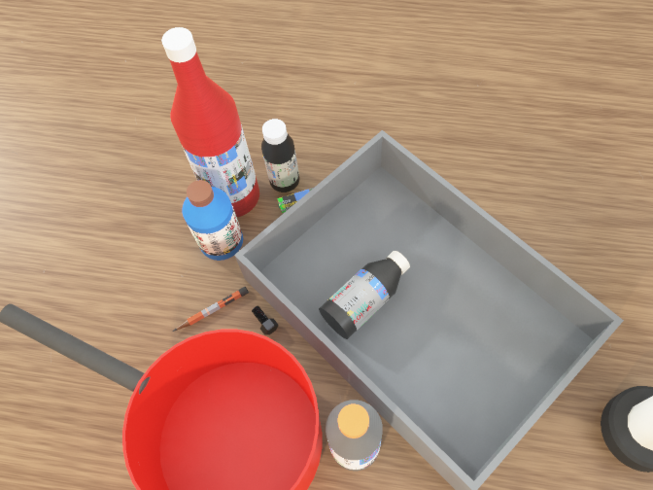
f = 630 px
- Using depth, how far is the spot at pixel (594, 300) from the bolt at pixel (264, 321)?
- 39.5 cm
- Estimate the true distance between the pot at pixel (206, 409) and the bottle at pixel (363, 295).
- 23.4 cm
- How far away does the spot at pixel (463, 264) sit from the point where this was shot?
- 82.6 cm
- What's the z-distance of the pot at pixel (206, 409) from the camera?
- 75.9 cm
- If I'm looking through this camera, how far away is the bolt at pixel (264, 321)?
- 79.4 cm
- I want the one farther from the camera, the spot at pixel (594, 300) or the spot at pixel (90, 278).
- The spot at pixel (90, 278)
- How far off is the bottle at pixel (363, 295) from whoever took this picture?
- 76.0 cm
